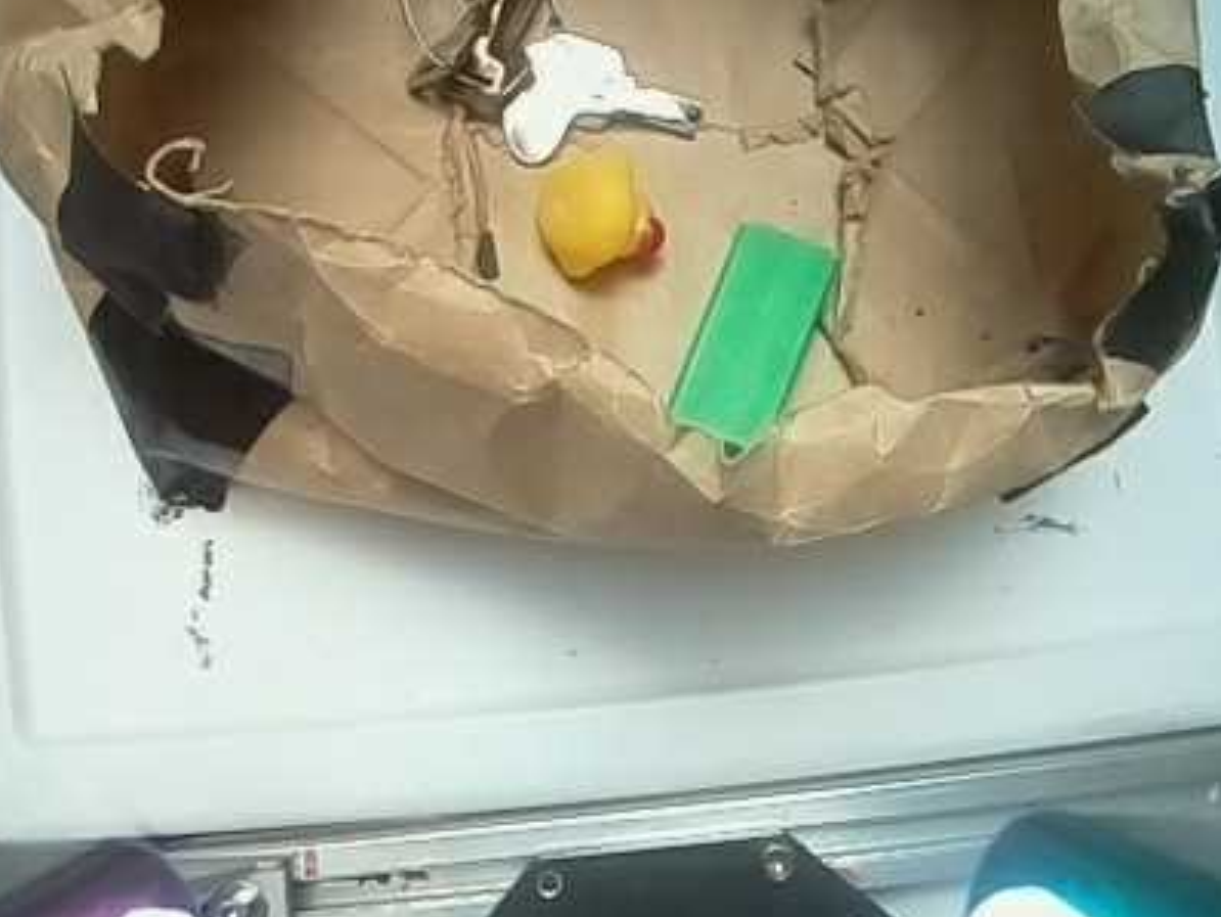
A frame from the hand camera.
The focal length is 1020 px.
> what is distance between the white lid at (633, 657) and the brown paper basin at (446, 384)
Options: 11.9 centimeters | 5.8 centimeters
11.9 centimeters
> will need to grip the yellow duck, how wide is it
Options: 4.2 centimeters | 2.9 centimeters
2.9 centimeters
> Which has more distance from the camera: the brown paper basin or the yellow duck?
Options: the yellow duck | the brown paper basin
the yellow duck
> Please report the distance between the lens and the flat green block.
Options: 3.4 centimeters | 6.8 centimeters | 13.7 centimeters | 27.6 centimeters
27.6 centimeters
